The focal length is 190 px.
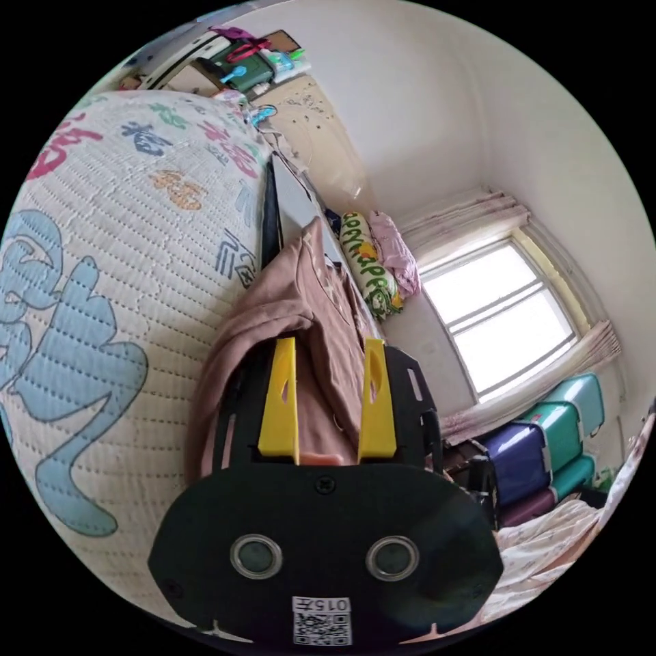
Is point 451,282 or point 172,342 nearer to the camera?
point 172,342

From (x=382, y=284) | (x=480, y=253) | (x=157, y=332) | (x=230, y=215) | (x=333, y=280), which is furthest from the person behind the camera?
(x=480, y=253)

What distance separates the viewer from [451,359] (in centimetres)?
169.4

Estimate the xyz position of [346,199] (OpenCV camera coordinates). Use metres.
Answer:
(0.219, -1.702, 2.048)

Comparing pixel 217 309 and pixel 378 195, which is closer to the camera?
pixel 217 309

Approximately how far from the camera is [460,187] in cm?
196.5

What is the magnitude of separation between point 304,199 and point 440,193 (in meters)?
2.520

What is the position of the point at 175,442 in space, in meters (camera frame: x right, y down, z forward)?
(-0.092, 0.064, 0.082)

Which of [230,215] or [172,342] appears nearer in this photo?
[172,342]

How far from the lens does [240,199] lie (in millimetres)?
264

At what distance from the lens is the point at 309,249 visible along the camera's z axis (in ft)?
1.119

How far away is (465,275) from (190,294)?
288.0cm

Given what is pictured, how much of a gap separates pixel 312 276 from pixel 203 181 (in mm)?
242

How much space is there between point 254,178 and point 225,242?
0.370m

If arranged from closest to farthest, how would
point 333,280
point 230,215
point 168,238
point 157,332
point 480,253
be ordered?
point 157,332 → point 168,238 → point 230,215 → point 333,280 → point 480,253

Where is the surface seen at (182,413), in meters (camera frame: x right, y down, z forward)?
(-0.093, 0.049, 0.095)

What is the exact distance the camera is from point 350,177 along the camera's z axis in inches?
71.61

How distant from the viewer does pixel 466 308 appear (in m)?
1.993

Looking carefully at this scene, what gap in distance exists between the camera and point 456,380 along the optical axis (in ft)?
5.258

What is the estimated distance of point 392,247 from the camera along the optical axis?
1626mm

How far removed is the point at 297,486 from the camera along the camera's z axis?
0.046 m

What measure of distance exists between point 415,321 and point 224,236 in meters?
2.076

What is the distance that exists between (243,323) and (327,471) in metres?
0.114
